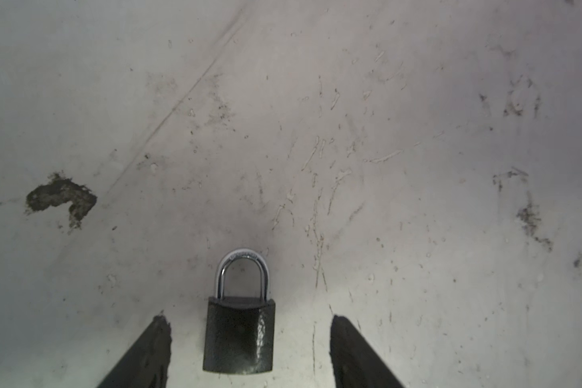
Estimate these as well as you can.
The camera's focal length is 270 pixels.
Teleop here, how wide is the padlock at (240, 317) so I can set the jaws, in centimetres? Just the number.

3.1

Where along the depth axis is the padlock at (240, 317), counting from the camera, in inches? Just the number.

4.8

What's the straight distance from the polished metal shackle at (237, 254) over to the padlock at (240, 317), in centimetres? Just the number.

2.7

